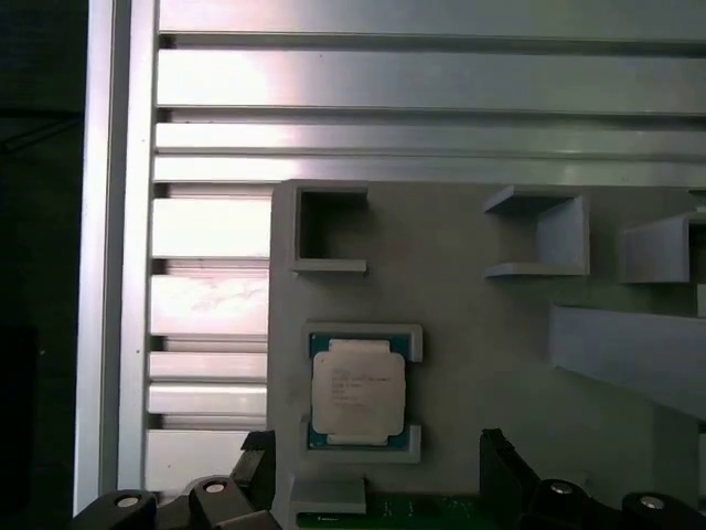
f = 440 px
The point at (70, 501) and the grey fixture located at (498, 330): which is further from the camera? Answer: the point at (70, 501)
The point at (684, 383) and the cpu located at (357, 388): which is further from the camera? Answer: the cpu located at (357, 388)
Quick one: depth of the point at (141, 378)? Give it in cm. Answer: approximately 22.4 cm
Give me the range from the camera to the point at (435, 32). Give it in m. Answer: approximately 0.232 m
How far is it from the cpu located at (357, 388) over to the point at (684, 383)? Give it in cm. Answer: approximately 12.3 cm
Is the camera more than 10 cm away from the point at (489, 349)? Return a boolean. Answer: true
